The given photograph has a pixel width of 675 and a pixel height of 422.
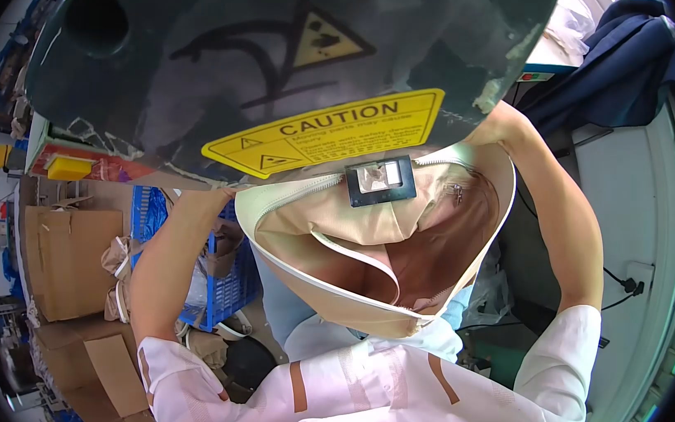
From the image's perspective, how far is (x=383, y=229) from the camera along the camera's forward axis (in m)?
0.249

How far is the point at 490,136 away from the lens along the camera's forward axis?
0.212 metres

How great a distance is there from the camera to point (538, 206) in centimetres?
22.6

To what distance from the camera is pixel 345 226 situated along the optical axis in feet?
0.839

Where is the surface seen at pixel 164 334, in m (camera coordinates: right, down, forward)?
(-0.220, 0.163, 0.243)

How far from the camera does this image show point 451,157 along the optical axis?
0.242 m

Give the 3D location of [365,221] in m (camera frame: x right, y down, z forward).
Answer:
(0.028, 0.011, 0.253)

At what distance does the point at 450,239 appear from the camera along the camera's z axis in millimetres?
377

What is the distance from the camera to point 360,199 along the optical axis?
237mm

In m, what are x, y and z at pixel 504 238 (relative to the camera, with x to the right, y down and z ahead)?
(0.674, 0.120, 0.860)

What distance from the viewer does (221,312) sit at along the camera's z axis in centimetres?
81.1

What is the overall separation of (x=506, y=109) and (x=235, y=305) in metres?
1.056

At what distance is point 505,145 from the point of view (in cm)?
22.3
